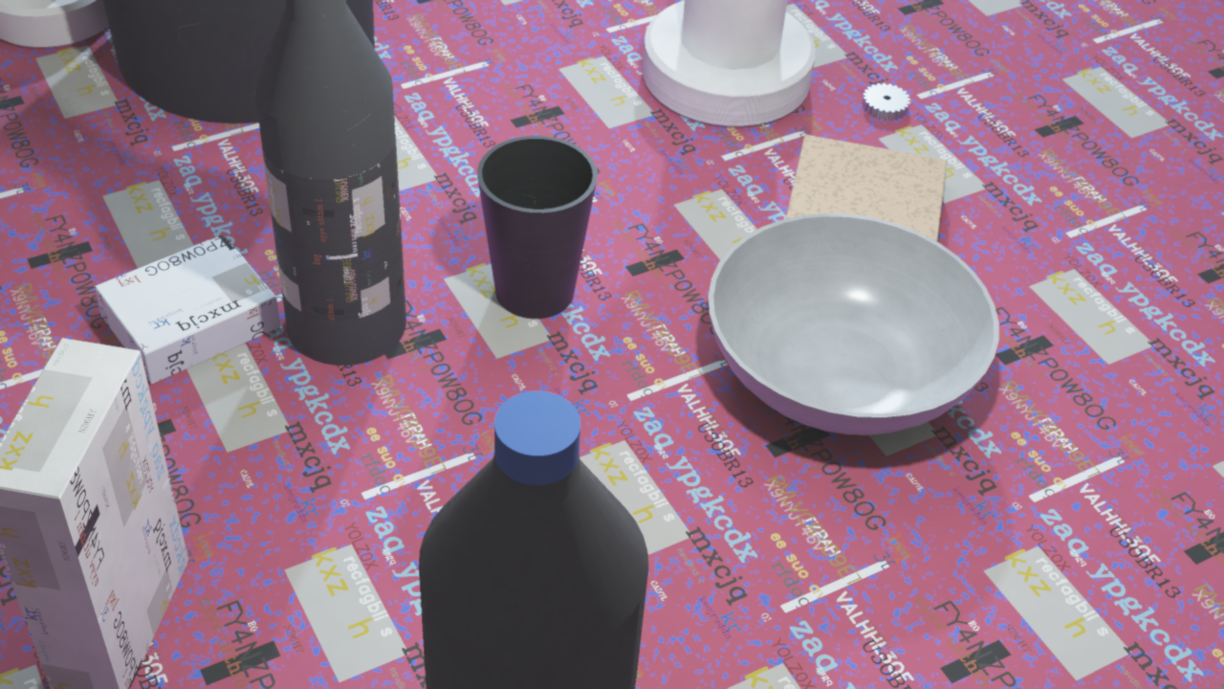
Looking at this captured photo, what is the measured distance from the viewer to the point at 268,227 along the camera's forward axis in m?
1.079

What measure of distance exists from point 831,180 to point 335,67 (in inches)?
15.58

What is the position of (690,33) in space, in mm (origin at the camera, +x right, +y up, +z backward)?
(58, 229, -1173)

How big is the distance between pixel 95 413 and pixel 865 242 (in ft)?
1.693

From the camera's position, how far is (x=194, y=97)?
1.140 m

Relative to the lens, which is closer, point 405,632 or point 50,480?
point 50,480

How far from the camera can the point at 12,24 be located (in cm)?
119.0

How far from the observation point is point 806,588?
891mm

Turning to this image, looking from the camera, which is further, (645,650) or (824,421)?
(824,421)

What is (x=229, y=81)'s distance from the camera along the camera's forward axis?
3.699 feet

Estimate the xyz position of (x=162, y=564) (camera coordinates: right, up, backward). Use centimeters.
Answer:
(-23.8, -11.6, -84.2)

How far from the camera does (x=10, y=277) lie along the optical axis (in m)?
1.033

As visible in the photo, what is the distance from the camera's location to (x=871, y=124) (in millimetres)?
1192

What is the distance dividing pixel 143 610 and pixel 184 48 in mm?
449

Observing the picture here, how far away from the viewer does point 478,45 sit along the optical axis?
1.238m

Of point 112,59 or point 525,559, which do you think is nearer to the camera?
point 525,559

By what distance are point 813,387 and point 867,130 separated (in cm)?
27.6
